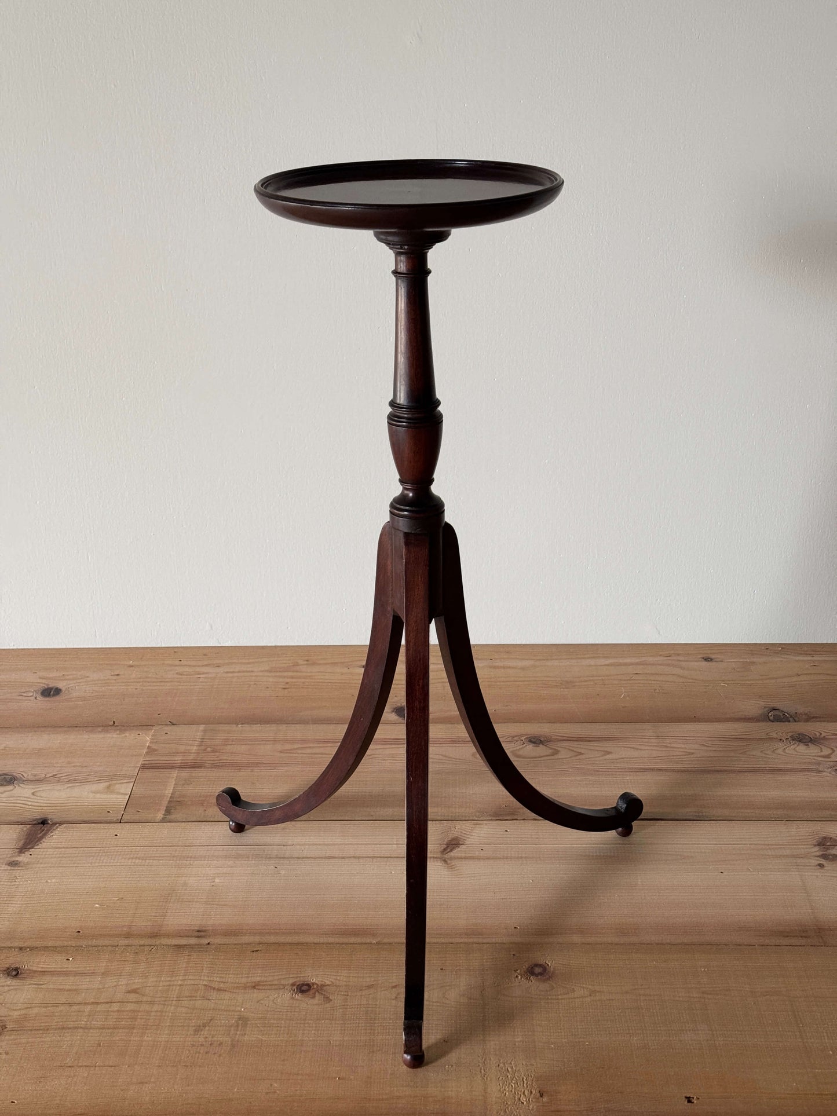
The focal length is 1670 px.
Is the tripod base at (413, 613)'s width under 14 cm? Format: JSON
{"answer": false}
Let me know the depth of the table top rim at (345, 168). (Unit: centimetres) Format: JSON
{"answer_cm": 136}
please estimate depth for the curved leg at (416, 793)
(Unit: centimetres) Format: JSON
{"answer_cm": 136}
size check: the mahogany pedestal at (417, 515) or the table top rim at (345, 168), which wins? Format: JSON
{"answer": "mahogany pedestal"}
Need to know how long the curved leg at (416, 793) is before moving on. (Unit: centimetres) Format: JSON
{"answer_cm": 43}
